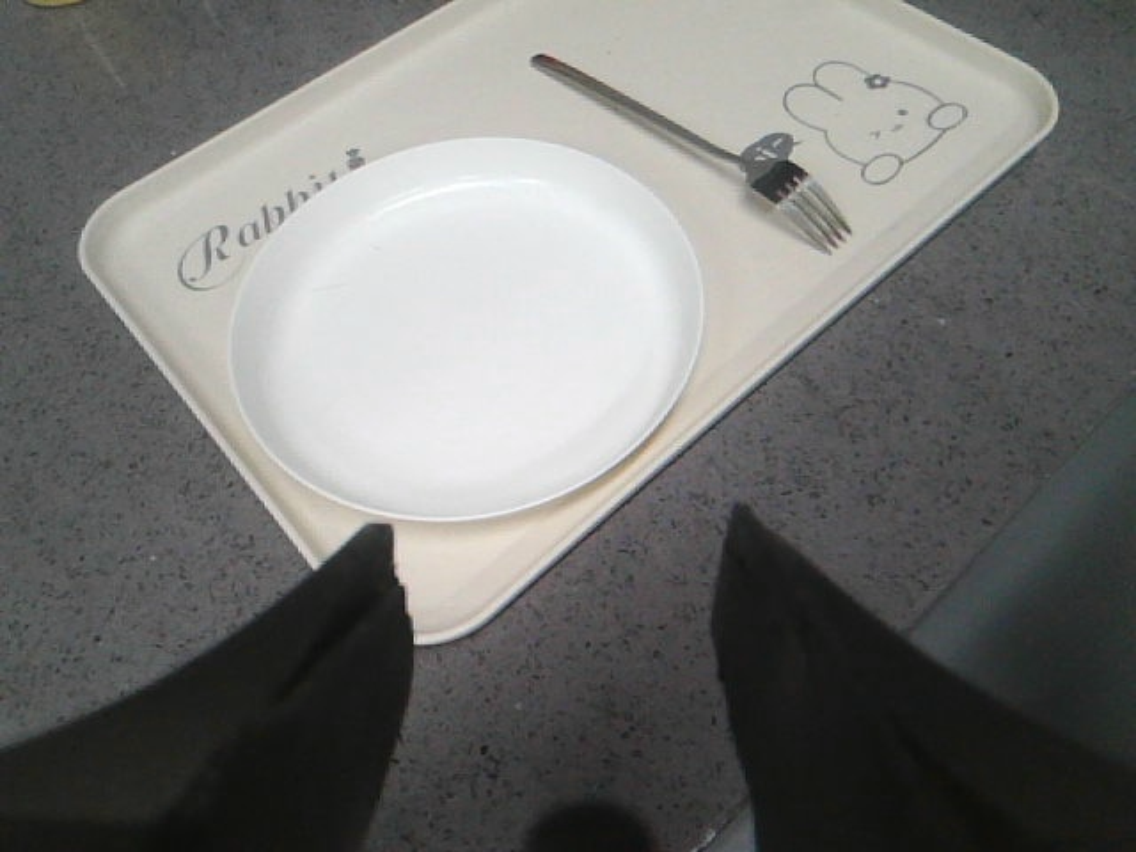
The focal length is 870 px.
**Question:** Estimate how far from the lens the plate is. Measure in mm. A rough figure will do. Format: JSON
**Answer:** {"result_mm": 353}

**Question:** Find the distance between the silver fork and the camera. Measure in mm. A rough figure will do. Format: JSON
**Answer:** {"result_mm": 368}

**Question:** Before the grasp: does the plate fit within a 360mm grip aperture? Format: JSON
**Answer:** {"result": true}

